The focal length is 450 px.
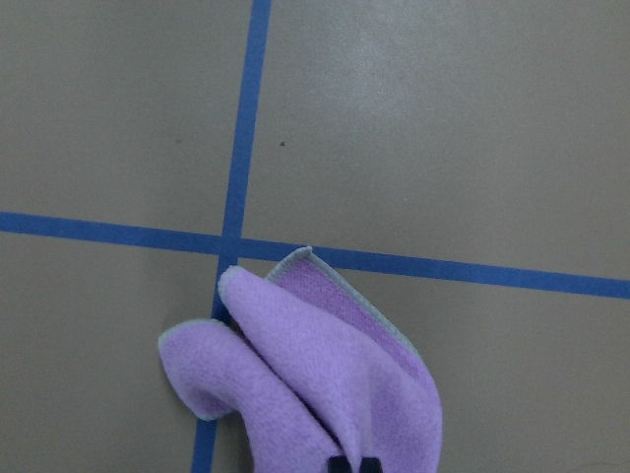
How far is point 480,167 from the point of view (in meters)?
0.244

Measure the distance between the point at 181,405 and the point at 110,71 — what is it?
0.175 metres

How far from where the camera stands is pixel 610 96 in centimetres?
25.0

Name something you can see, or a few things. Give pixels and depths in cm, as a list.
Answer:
- cloth (315,373): 17.6 cm

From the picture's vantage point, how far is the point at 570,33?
25.1 centimetres

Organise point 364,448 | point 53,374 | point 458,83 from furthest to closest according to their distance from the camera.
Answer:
1. point 458,83
2. point 53,374
3. point 364,448

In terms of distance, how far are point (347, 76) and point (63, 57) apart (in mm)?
149

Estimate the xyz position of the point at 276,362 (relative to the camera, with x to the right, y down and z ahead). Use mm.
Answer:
(-16, 52, 187)

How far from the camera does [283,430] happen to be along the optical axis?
17.0cm

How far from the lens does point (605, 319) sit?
242 mm

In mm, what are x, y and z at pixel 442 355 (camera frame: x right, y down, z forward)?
(66, 62, 236)

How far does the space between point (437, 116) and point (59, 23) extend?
8.07 inches

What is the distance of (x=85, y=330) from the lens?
22.8 centimetres

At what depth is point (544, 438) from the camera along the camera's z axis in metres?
0.237

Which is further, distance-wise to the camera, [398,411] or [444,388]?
[444,388]

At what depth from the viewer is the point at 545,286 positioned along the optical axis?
0.241m

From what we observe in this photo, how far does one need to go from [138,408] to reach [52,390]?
0.043m

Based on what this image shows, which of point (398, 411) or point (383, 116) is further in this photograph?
point (383, 116)
